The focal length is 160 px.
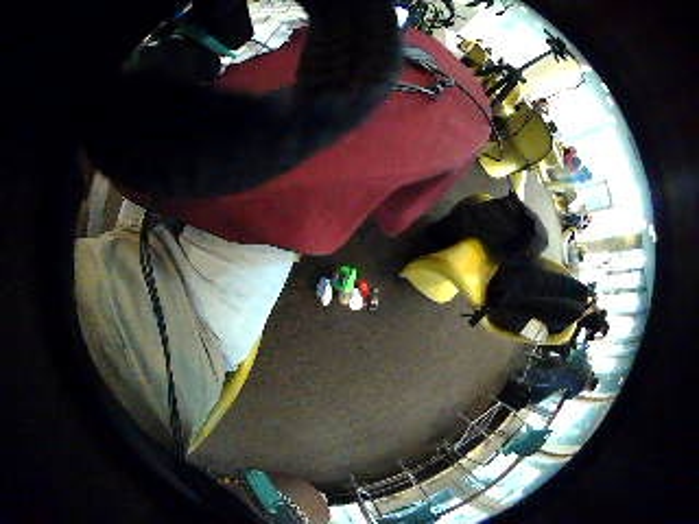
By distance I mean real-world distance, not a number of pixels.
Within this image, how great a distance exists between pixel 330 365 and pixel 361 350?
8.07 inches

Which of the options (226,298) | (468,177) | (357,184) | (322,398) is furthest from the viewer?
(468,177)

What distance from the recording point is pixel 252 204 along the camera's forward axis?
11.5cm

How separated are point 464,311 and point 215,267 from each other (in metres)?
1.417

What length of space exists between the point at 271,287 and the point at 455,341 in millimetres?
1328

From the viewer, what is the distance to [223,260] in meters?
0.223

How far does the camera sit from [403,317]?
95.9 cm

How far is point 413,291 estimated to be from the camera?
99.0cm

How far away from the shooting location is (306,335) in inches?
33.22

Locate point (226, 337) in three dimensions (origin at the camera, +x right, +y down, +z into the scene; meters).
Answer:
(-0.232, 0.154, 0.227)

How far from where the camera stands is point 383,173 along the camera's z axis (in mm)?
130

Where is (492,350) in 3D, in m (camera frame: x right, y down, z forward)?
(1.305, 0.931, 1.099)

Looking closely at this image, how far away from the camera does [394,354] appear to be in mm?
925

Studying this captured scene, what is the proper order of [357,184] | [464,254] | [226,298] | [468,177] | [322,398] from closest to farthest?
[357,184] < [226,298] < [464,254] < [322,398] < [468,177]

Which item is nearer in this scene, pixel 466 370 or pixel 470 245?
pixel 470 245

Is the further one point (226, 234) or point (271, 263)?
point (271, 263)

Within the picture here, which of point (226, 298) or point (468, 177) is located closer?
point (226, 298)

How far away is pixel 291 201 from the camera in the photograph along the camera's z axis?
0.125 meters

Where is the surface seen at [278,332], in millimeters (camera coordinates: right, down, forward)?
(-428, 455, 820)

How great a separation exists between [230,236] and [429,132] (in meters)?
0.227

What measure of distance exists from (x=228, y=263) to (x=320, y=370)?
0.915 m

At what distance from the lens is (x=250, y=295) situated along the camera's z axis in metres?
0.251

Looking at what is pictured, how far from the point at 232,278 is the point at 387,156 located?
10.96 inches
